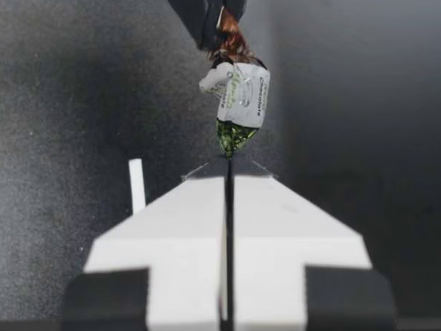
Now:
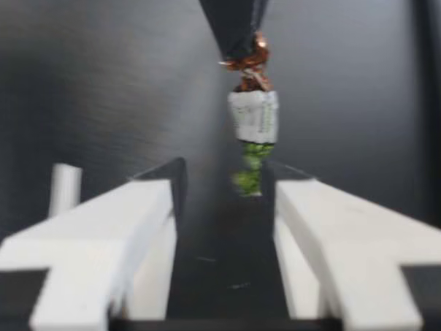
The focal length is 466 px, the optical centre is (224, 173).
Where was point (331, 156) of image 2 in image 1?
[413, 103]
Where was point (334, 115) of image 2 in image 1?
[412, 57]
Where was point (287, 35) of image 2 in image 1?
out of view
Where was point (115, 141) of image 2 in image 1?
[177, 125]
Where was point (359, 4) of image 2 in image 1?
out of view
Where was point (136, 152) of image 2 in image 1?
[199, 133]
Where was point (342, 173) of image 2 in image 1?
[429, 120]
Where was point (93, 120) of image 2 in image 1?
[151, 108]
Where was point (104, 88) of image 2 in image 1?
[158, 73]
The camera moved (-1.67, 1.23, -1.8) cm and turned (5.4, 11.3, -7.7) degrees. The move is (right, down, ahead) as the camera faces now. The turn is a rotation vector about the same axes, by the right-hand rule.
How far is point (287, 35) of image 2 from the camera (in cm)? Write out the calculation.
In image 1: out of view, so can't triangulate
Depth ≈ 45.5 cm
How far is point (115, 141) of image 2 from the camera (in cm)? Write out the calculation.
In image 1: (177, 125)
Lens distortion: small
With the camera's turn undone = (177, 125) rotated by (-5.4, -11.3, 7.7) degrees = (86, 156)
Shift in x = 86 - 115 = -29 px
Pixels from centre = 86 - 224 = -138 px
Depth = (focal length * move right - pixels from centre * move ahead) / shift = (466 * (-1.67) - (-138) * (-1.8)) / (-29) = (-778.22 - 248.4) / (-29) = -1026.62 / (-29) = 35.4 cm
